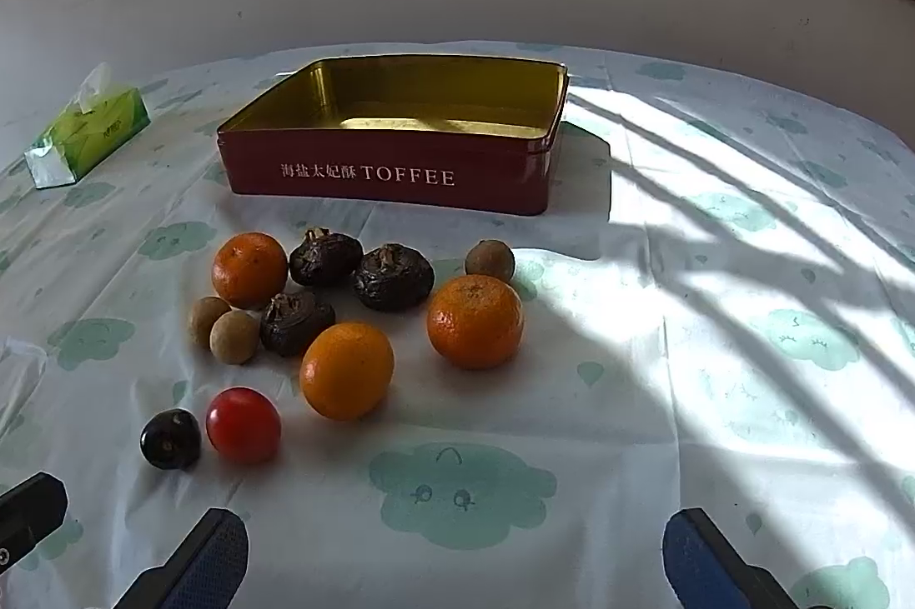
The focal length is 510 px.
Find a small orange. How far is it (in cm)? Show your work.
Position in the image: (475, 314)
Edge pixels: (427, 321), (523, 321)
Size in the image = 523 - 427 = 96 px
True size ≈ 4.0 cm
Distance from the camera = focal length * true size / size in the image = 510 * 4.0 / 96 = 21.2 cm
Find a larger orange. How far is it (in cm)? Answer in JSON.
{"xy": [248, 277], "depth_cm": 23.5}
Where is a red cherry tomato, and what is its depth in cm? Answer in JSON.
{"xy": [243, 426], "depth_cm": 18.3}
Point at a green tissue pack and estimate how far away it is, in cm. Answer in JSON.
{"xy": [105, 114], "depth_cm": 41.6}
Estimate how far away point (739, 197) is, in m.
0.322
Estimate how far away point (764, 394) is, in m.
0.209
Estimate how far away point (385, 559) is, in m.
0.170
